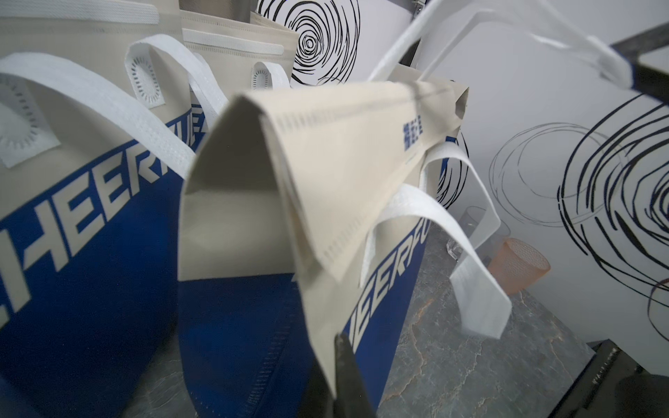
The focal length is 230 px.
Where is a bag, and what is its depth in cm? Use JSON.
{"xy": [307, 157], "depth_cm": 4.5}
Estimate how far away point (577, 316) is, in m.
0.448
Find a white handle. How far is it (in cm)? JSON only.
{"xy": [89, 94], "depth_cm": 8.8}
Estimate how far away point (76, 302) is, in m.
0.121
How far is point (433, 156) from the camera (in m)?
0.124
